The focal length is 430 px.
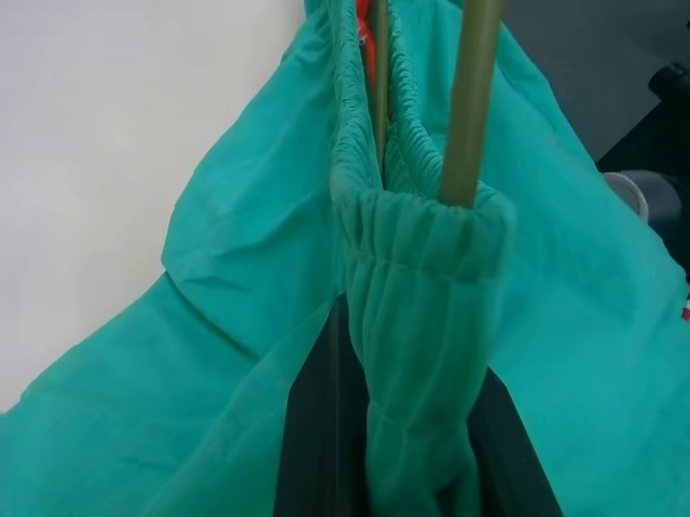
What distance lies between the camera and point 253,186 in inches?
6.42

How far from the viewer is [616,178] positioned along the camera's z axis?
0.338 metres

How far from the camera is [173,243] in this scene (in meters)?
0.158

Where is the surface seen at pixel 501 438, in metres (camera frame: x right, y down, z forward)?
(0.022, 0.025, 0.061)

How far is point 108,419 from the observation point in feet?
0.402

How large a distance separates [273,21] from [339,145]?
0.279 meters

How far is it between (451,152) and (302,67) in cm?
15.6

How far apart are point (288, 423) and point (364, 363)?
0.050 feet

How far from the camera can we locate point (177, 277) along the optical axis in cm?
14.4

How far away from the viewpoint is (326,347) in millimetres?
70

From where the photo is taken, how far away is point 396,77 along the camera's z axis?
0.117m

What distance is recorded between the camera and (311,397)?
0.064 m

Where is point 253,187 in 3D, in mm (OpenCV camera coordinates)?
(-35, -28, 163)

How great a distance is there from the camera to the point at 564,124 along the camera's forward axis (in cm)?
16.6

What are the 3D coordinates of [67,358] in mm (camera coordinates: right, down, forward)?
(-91, 32, 139)

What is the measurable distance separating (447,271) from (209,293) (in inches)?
4.07

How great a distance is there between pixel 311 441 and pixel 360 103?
0.072 metres

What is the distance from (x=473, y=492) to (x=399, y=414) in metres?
0.016
